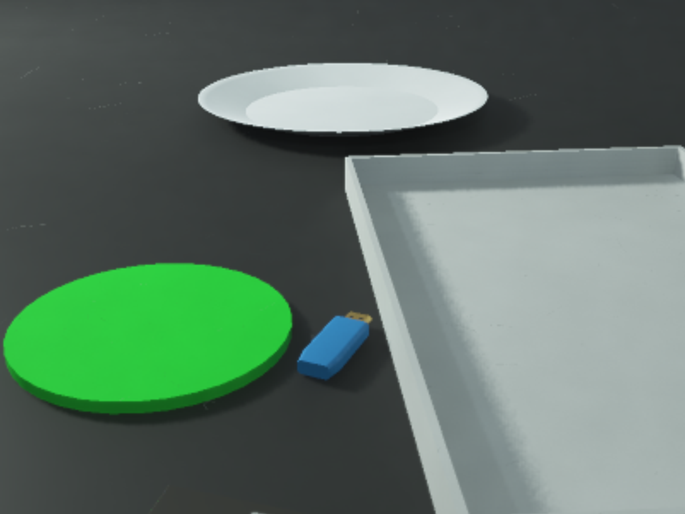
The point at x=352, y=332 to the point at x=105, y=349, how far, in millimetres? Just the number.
77
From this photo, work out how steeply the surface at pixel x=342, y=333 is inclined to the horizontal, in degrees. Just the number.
1
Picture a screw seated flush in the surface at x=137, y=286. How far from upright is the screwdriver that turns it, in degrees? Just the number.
0
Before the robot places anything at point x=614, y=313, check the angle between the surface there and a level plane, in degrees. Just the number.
0
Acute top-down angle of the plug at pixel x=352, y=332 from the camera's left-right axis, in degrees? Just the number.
67
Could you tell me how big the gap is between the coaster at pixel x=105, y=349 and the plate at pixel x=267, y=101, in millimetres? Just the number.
154
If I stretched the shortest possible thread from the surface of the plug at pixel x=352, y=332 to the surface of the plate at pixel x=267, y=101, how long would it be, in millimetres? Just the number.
185
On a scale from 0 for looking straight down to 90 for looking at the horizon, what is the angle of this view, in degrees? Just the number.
66
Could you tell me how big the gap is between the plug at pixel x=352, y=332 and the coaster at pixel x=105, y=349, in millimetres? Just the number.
8
